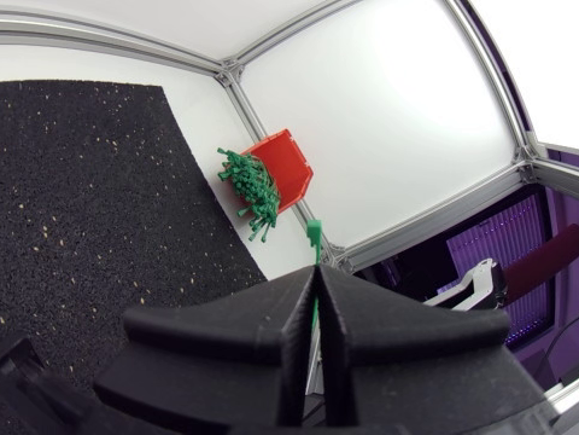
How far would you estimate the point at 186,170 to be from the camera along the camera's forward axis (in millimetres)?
440

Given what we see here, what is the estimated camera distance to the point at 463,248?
7.890 ft

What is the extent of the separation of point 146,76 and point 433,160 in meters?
0.79

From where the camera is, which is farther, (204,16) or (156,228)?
(204,16)

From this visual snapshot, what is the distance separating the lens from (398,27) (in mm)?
618

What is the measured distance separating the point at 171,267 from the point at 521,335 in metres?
4.27

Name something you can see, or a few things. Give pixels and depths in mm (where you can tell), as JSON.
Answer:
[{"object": "red box", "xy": [285, 163], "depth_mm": 726}, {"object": "green stub", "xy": [316, 230]}]

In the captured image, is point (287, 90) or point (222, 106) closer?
point (222, 106)

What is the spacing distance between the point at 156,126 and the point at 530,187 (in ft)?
9.87

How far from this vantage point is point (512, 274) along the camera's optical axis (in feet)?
6.04

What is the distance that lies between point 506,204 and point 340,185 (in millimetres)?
2290

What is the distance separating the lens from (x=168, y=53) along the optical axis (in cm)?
47.2

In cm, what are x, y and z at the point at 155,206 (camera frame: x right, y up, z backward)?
(-18.7, 1.3, -34.7)

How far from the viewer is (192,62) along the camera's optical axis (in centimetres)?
57.0

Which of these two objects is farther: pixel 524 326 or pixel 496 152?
pixel 524 326

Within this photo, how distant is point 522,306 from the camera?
2.38 m

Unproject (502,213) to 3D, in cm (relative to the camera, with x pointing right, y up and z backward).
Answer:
(214.9, 0.1, -217.1)

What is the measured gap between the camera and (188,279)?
348 mm
